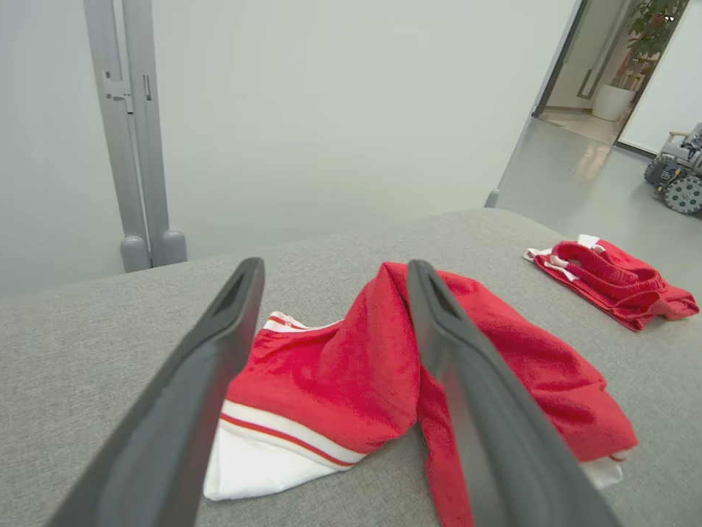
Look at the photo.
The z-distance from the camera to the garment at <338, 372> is 24.1cm.
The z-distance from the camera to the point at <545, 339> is 19.7cm.
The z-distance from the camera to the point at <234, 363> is 8.0cm.
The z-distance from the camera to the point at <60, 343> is 25.5cm.
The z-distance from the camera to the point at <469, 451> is 6.9cm.
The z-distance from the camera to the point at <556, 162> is 291.0cm.
